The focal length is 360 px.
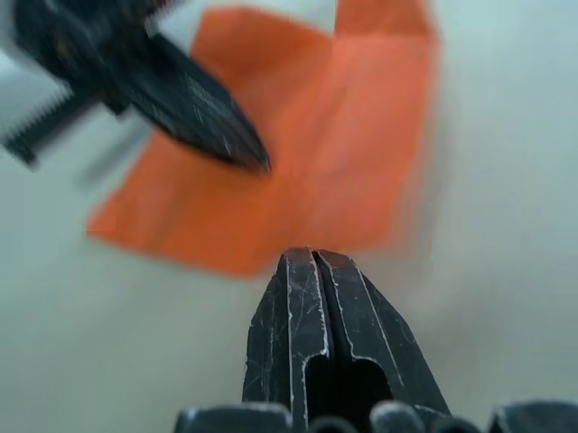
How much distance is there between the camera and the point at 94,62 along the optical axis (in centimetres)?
13.2

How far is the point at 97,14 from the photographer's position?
128 millimetres

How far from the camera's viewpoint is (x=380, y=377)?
0.185ft

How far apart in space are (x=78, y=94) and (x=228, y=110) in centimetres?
6.3

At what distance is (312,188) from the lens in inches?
5.41

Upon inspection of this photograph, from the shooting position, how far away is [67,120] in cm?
14.7

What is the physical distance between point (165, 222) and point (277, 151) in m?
0.058

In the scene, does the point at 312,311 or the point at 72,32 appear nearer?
the point at 312,311

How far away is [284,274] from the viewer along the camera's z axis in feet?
0.242

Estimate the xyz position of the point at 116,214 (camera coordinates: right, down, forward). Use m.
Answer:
(-0.081, 0.000, 0.165)

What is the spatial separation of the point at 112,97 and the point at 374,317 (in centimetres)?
13.7

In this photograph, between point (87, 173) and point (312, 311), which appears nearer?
point (312, 311)

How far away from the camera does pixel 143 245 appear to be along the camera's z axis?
15.1 cm

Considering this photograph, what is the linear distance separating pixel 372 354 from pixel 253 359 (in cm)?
2.0

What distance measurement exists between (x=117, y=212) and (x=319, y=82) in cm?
11.3

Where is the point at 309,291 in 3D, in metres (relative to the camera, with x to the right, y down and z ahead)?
(0.004, 0.015, 0.069)

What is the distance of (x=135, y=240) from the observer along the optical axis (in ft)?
0.505

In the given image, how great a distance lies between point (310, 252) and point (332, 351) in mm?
31

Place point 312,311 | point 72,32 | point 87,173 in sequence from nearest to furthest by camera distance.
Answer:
point 312,311 < point 72,32 < point 87,173

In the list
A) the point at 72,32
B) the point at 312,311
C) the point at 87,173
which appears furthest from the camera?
the point at 87,173

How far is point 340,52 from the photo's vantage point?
0.172 m

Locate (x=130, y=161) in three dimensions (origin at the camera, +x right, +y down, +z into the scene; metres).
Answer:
(-0.081, -0.027, 0.180)
